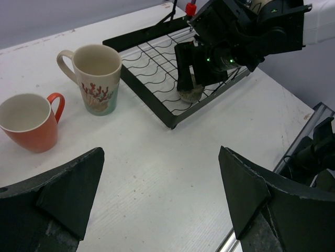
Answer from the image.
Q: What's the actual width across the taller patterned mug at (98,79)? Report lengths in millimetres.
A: 100
